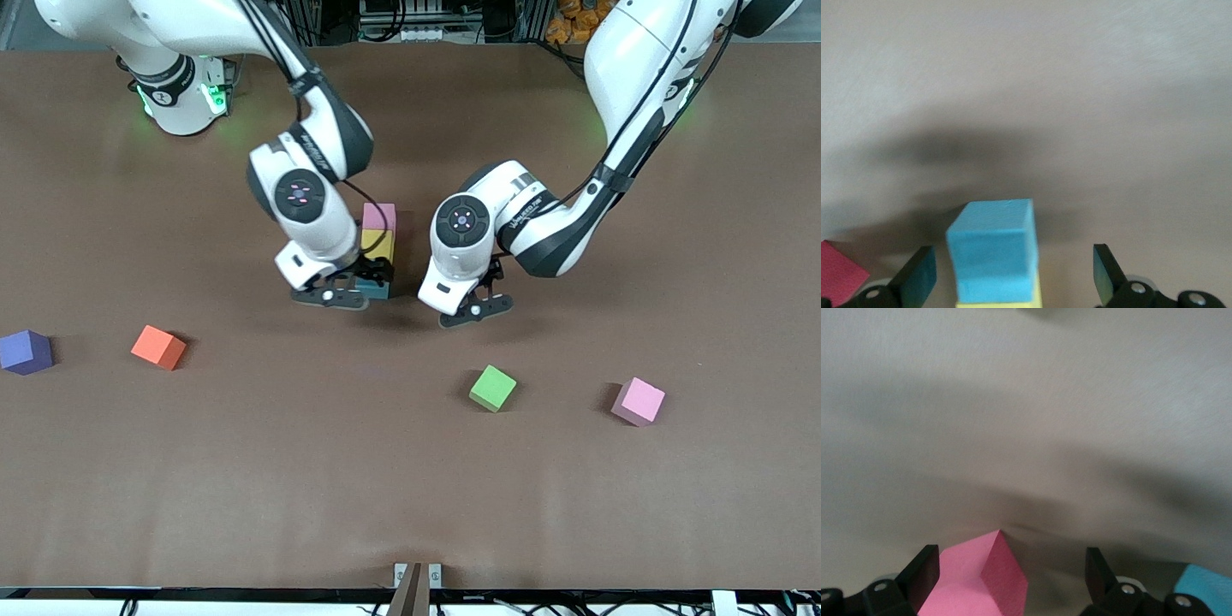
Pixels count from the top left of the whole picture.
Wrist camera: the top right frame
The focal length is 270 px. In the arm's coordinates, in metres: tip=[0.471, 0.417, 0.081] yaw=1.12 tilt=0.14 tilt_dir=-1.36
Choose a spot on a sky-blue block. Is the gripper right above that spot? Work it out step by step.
Sky-blue block: at (993, 250)
Going straight down, the gripper lands at: (1018, 238)
Offset right in the image ≈ -0.018 m
Offset up in the image ≈ -0.010 m
Image right, in the arm's axes = (cos(yaw), sin(yaw)) = (cos(1.12), sin(1.12)) = (0.436, 0.900)
Image up, in the arm's axes = (-sin(yaw), cos(yaw)) = (-0.900, 0.436)
Move = offset right * image right + offset up * image up = -0.018 * (0.436, 0.900) + (-0.010) * (-0.900, 0.436) = (0.001, -0.021) m
Target = tip + move = (0.471, 0.417) + (0.001, -0.021) = (0.472, 0.396) m
Distance to move = sqrt(0.001^2 + (-0.021)^2) = 0.021 m
Lined up (within 0.02 m)? 0.021 >= 0.02, so no
